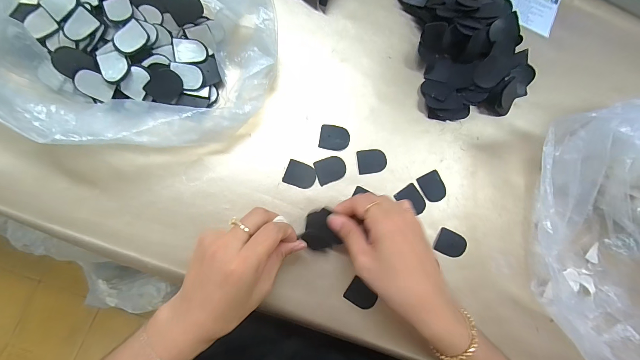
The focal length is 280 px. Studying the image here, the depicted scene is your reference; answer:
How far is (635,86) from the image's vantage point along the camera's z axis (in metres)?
0.364

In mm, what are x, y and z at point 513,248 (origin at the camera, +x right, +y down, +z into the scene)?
(227, 81, 333)

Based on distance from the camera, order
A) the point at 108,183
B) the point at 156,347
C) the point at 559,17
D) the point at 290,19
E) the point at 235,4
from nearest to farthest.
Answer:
1. the point at 156,347
2. the point at 235,4
3. the point at 108,183
4. the point at 290,19
5. the point at 559,17

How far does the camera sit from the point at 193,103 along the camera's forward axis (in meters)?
0.302

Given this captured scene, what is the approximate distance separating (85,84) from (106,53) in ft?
0.118

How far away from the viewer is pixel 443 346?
229mm

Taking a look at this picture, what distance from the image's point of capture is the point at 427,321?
226mm

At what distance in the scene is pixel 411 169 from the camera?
0.330m

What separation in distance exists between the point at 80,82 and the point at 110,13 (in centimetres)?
7.3

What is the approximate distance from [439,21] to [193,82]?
0.278 metres

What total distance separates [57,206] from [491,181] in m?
0.475

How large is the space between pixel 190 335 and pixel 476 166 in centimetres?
34.2

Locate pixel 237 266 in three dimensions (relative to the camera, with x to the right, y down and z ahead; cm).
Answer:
(-6.2, 6.6, 21.4)

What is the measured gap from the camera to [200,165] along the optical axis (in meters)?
0.305

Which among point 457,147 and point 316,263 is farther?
point 457,147

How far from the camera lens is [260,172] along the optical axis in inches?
12.24

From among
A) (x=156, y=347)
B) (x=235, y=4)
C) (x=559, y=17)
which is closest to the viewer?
(x=156, y=347)

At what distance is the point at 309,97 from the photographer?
32.4 cm

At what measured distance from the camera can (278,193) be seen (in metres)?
0.309

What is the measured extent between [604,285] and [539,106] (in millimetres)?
226

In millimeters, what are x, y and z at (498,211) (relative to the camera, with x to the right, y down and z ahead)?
(211, 37, 336)

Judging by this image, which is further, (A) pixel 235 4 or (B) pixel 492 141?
(B) pixel 492 141
